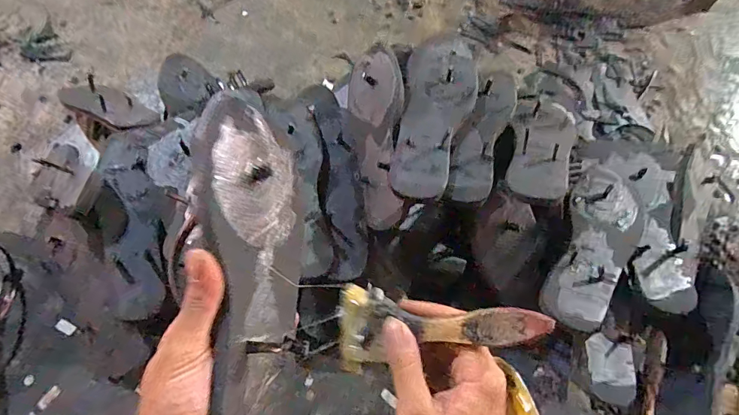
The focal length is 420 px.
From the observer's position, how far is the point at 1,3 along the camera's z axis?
33.17 inches

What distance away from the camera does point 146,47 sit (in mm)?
789

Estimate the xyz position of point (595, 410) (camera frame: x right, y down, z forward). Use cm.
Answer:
(28.5, 25.7, 53.7)

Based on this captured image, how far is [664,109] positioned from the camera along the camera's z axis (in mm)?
805

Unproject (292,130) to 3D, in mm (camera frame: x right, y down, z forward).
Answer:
(-98, -99, 539)

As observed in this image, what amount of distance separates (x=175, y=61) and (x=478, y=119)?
0.487 m

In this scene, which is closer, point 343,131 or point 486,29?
point 343,131

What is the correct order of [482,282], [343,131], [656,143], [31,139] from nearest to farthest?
1. [482,282]
2. [343,131]
3. [31,139]
4. [656,143]

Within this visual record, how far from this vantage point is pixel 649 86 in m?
0.836

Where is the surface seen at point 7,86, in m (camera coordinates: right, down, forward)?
(-0.633, -0.212, 0.728)

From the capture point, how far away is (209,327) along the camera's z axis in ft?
0.830

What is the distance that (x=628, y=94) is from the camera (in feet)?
2.693

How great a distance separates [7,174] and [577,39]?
1.066 metres

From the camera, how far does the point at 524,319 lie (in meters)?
0.266

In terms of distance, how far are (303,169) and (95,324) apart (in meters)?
0.331

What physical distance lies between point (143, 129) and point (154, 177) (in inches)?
2.54

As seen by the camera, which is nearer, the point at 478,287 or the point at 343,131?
the point at 478,287

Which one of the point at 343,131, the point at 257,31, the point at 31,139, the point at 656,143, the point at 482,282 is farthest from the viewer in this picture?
the point at 257,31

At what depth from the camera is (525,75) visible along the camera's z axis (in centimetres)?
82.6

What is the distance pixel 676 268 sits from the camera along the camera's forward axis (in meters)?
0.508

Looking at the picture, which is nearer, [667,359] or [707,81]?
[667,359]

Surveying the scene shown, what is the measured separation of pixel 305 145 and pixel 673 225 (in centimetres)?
47.7

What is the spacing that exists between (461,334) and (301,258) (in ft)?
0.806
